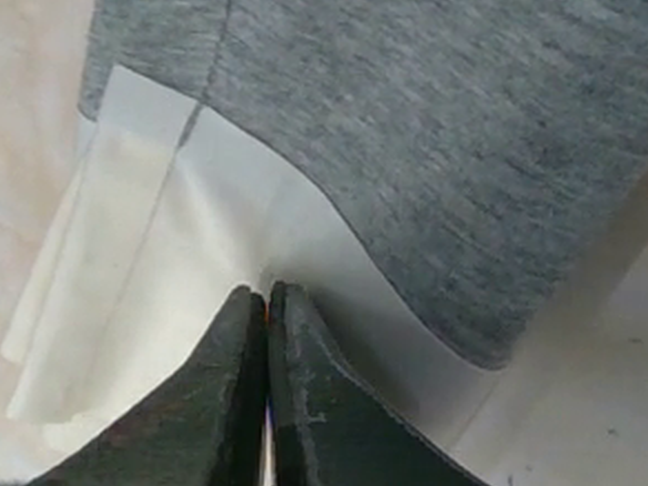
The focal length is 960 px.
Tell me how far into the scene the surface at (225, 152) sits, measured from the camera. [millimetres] The depth is 147 millimetres.
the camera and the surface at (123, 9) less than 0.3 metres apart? Yep.
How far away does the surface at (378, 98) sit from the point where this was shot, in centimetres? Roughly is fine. Roughly 13 centimetres from the viewpoint.
